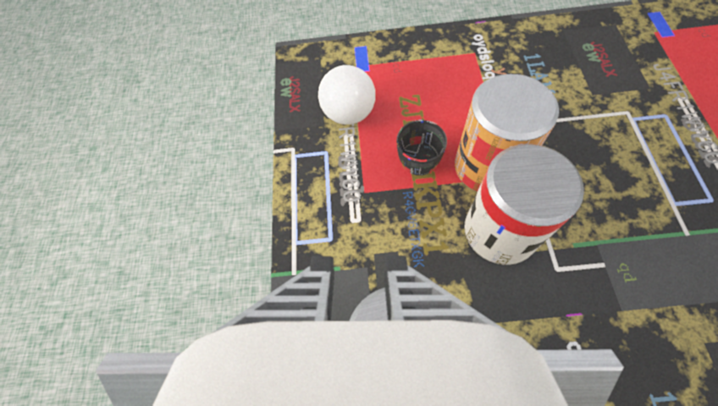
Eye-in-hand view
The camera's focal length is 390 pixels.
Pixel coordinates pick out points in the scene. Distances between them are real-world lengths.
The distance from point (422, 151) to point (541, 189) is 171 mm.
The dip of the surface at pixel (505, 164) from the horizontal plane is 0 degrees.
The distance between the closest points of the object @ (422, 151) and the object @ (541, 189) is 57 mm.
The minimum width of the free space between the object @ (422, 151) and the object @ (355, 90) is 49 mm.
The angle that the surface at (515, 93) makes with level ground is 0 degrees.
